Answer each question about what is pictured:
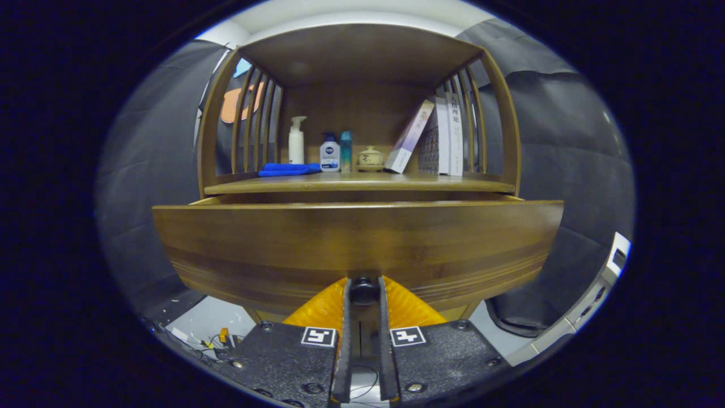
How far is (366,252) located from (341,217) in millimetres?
41

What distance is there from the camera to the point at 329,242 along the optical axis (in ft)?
0.474

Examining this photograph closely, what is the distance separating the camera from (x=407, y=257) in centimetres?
15.4

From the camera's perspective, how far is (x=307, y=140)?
58.6cm

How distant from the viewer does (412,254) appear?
15.4 cm

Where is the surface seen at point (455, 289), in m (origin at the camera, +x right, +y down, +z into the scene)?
(0.096, 0.105, 0.164)

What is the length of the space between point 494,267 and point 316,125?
66.8 centimetres

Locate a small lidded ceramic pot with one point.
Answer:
[370,159]

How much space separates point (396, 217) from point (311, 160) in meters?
0.553

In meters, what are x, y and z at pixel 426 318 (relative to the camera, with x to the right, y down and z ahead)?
(0.032, 0.071, 0.078)

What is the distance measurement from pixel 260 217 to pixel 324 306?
0.093 metres

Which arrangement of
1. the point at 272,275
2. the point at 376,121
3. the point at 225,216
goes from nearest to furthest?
the point at 225,216
the point at 272,275
the point at 376,121

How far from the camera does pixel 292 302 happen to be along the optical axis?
15.0 cm

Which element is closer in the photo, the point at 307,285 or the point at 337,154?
the point at 307,285

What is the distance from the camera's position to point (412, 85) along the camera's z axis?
0.495 meters

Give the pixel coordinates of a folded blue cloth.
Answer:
(289, 168)

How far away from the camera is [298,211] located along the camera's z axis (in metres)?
0.134

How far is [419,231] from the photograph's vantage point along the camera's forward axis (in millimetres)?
149

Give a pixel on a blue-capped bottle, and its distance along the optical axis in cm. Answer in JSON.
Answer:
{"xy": [329, 153], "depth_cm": 57.4}

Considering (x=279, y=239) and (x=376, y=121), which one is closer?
(x=279, y=239)

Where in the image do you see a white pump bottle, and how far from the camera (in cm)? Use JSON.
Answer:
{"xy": [296, 140], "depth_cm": 51.4}

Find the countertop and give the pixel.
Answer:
(362,183)
